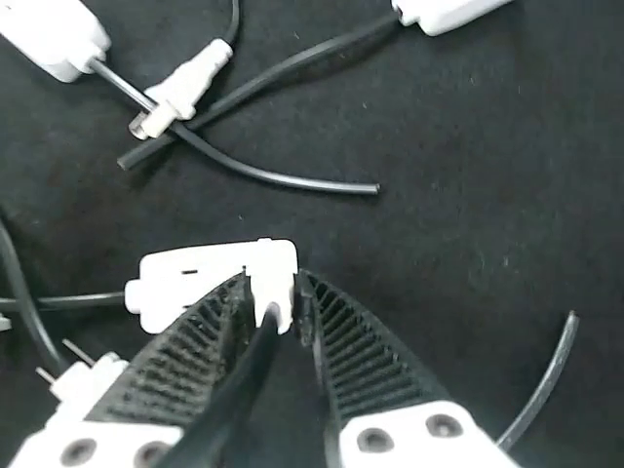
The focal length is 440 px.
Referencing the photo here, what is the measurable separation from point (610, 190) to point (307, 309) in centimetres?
13.9

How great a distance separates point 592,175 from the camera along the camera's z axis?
0.587 ft

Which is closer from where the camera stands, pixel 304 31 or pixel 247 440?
pixel 247 440

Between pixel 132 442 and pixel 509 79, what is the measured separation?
189 mm

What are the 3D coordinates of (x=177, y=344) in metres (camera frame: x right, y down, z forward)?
(-0.029, 0.026, 0.099)

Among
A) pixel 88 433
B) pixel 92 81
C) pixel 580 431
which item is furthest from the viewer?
pixel 92 81

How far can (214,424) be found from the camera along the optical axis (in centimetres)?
8.2

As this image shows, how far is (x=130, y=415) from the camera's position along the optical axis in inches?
3.18

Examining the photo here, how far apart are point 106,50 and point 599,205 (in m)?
0.214

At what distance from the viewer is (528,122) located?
184mm

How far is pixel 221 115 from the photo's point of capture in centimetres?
18.7

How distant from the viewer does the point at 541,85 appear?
0.187 metres

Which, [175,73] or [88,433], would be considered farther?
[175,73]

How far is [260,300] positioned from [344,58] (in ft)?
0.381

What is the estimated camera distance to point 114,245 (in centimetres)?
17.7

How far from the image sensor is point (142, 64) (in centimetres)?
19.2

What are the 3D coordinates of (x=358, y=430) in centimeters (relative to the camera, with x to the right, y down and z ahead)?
(0.9, 3.5, 7.7)

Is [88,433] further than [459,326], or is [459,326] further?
[459,326]

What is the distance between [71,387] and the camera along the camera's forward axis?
14.4 cm

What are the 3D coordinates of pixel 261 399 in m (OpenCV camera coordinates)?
(-0.016, 0.063, 0.164)

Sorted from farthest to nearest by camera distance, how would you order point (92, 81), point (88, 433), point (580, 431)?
point (92, 81) → point (580, 431) → point (88, 433)

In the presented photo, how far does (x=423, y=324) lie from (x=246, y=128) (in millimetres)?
106

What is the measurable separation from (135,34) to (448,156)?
14.5 cm
